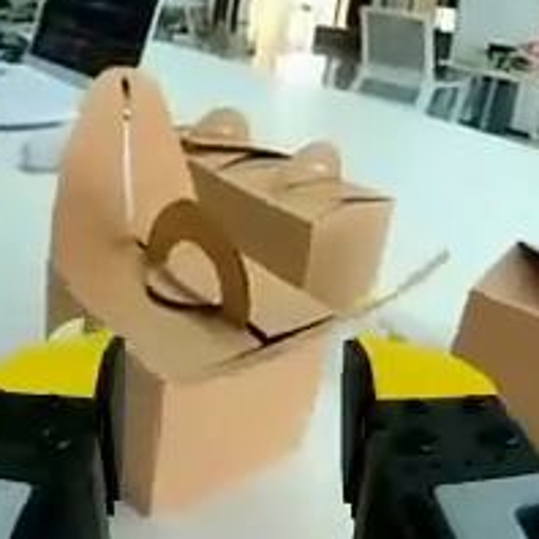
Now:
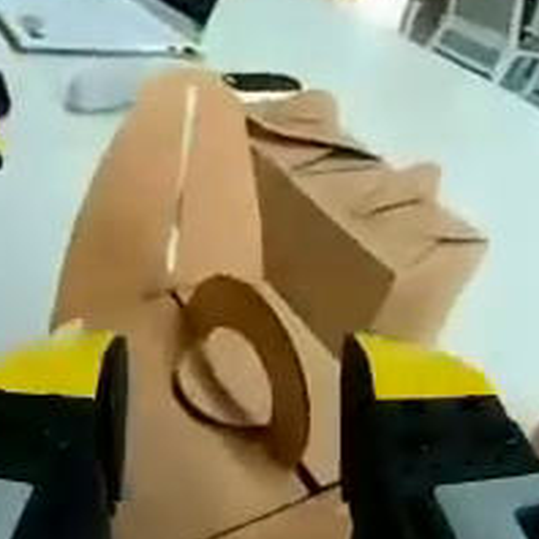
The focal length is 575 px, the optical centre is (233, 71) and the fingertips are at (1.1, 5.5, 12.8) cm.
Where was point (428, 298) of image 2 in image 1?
[348, 240]
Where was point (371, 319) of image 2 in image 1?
[306, 261]
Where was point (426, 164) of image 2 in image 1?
[321, 143]
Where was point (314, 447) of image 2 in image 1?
[258, 313]
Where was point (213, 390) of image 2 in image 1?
[176, 286]
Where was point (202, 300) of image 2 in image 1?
[159, 234]
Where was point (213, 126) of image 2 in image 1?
[147, 110]
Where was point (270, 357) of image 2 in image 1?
[218, 257]
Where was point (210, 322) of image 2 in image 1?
[168, 243]
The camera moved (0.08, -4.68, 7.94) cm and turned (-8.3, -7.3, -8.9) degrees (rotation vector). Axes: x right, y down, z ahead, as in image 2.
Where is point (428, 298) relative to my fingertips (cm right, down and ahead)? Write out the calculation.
Match in image 1: (348, 240)
Lens distortion: too large to triangulate
Depth: about 29.2 cm
Right of the camera: about 11.0 cm
Down from the camera: about 12.7 cm
From the fingertips = (right, down, depth) - fingertips = (11.0, 12.7, 29.2) - (1.1, 5.5, 12.8) = (9.9, 7.2, 16.4) cm
Between the fingers? no
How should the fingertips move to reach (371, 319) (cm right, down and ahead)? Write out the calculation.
Match in image 1: (306, 261)
Lens distortion: too large to triangulate
Depth: about 26.8 cm
Right of the camera: about 7.0 cm
Down from the camera: about 12.7 cm
From the fingertips = (right, down, depth) - fingertips = (7.0, 12.7, 26.8) - (1.1, 5.5, 12.8) = (5.9, 7.2, 14.0) cm
Between the fingers? no
